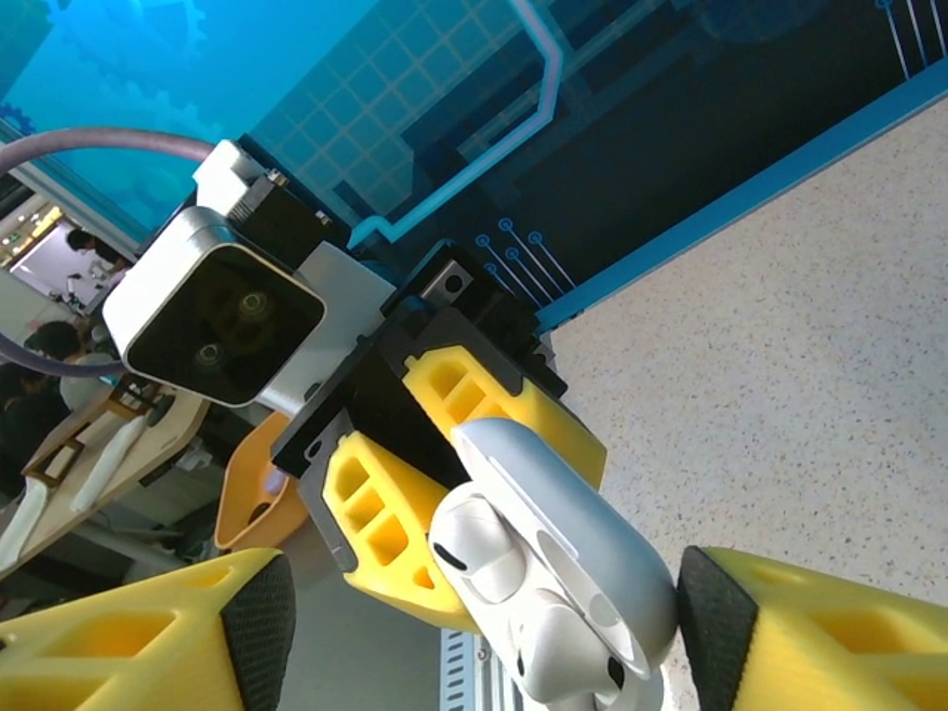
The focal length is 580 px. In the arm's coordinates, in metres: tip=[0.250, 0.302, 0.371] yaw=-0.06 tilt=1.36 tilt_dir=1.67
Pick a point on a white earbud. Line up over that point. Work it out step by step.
White earbud: at (471, 541)
Going straight down, the gripper lands at: (567, 631)
Offset right in the picture ≈ -0.014 m
Offset up in the picture ≈ 0.018 m
Picture right, in the arm's axes = (cos(yaw), sin(yaw)) = (cos(-0.06), sin(-0.06)) = (0.998, -0.060)
Picture up, in the arm's axes = (-sin(yaw), cos(yaw)) = (0.060, 0.998)
Move = offset right * picture right + offset up * picture up = -0.014 * (0.998, -0.060) + 0.018 * (0.060, 0.998) = (-0.013, 0.019) m
Target = tip + move = (0.250, 0.302) + (-0.013, 0.019) = (0.237, 0.321) m
Distance to move = sqrt((-0.013)^2 + 0.019^2) = 0.023 m
Already lined up (within 0.02 m)? 0.023 >= 0.02, so no
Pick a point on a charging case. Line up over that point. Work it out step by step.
Charging case: at (584, 554)
Going straight down, the gripper lands at: (567, 631)
Offset right in the picture ≈ 0.013 m
Offset up in the picture ≈ 0.004 m
Picture right, in the arm's axes = (cos(yaw), sin(yaw)) = (cos(-0.06), sin(-0.06)) = (0.998, -0.060)
Picture up, in the arm's axes = (-sin(yaw), cos(yaw)) = (0.060, 0.998)
Move = offset right * picture right + offset up * picture up = 0.013 * (0.998, -0.060) + 0.004 * (0.060, 0.998) = (0.013, 0.003) m
Target = tip + move = (0.250, 0.302) + (0.013, 0.003) = (0.263, 0.305) m
Distance to move = sqrt(0.013^2 + 0.003^2) = 0.013 m
Already lined up (within 0.02 m)? 0.013 < 0.02, so yes
